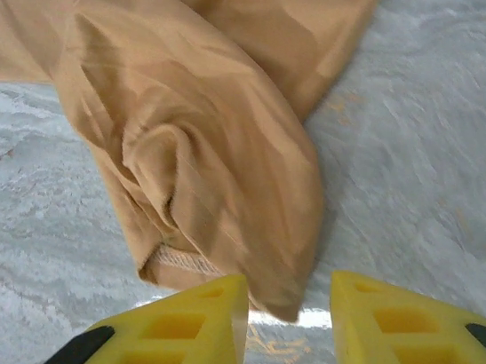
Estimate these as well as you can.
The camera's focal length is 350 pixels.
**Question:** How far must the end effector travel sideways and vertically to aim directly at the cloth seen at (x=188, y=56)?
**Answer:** Left: 4.3 cm, then up: 4.8 cm

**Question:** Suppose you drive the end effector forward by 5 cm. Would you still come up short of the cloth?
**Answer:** Yes

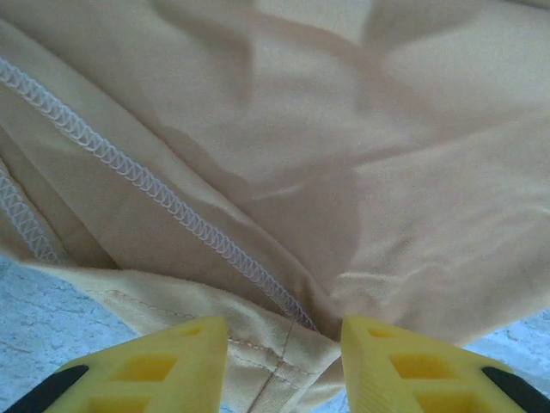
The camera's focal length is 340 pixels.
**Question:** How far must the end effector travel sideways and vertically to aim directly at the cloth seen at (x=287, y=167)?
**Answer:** Right: 0.1 cm, then up: 3.6 cm

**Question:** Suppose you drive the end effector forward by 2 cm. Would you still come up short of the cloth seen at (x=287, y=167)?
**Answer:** Yes

